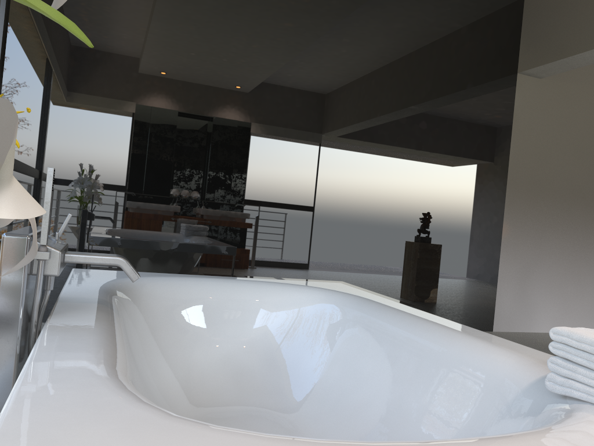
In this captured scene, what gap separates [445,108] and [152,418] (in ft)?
13.3

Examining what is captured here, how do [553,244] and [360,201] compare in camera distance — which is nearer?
[360,201]

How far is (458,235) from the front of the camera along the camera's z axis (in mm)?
4422

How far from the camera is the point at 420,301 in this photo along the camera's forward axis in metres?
4.30

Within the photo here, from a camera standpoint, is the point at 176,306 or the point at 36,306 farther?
the point at 176,306

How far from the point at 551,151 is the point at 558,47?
0.98m

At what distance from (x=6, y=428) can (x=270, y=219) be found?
125 inches

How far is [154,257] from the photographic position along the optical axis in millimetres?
3543

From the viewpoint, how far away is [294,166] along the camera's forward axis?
388 cm

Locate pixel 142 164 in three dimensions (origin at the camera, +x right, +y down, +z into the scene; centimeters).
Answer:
(-105, -36, 350)

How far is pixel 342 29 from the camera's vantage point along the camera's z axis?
3.98 m

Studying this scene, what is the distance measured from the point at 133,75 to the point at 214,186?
0.92m

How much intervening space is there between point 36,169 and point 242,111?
1420 millimetres

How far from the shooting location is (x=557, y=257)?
4818 mm

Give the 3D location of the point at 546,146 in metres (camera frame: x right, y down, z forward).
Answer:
(2.30, -0.66, 4.74)

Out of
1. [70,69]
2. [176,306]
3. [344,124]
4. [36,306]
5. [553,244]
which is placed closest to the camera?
[36,306]

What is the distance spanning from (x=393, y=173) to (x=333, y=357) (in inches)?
91.9

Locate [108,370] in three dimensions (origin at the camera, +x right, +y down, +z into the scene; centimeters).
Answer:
(-35, 28, 95)

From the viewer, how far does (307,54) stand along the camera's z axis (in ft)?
12.8

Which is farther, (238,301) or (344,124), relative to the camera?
(344,124)

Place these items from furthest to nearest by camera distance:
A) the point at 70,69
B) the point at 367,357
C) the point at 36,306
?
the point at 70,69 > the point at 367,357 > the point at 36,306

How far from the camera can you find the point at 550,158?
15.6ft

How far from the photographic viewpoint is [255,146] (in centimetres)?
377
